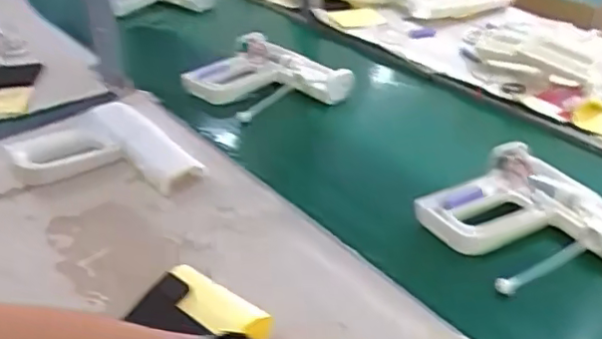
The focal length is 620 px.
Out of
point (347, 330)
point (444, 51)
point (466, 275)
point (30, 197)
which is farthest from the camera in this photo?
point (444, 51)

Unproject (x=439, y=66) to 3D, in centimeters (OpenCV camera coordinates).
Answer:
(25.1, -18.8, 112.0)

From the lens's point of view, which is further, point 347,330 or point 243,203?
point 243,203

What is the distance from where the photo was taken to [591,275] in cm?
62.7

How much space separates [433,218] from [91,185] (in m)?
0.41

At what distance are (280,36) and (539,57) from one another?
0.60m

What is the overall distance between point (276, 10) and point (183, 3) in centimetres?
19.7

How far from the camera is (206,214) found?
70.0cm

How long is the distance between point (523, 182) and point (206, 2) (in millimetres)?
791

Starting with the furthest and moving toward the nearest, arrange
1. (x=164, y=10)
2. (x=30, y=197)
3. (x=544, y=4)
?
(x=544, y=4) → (x=164, y=10) → (x=30, y=197)

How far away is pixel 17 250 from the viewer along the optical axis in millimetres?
665

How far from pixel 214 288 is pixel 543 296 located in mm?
322

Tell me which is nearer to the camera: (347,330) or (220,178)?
(347,330)

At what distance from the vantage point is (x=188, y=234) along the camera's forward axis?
674 mm

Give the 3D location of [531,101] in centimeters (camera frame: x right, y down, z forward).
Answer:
(35.5, -10.5, 94.6)

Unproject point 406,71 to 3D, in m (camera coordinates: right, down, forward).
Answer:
(0.187, -0.175, 1.096)

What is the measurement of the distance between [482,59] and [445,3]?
1.260 ft

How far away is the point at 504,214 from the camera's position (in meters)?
0.69

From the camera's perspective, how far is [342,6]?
4.337 ft

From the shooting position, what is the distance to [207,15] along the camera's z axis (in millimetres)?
1287

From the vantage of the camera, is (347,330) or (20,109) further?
(20,109)

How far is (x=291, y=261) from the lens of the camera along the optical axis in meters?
0.64

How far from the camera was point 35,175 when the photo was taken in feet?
2.46
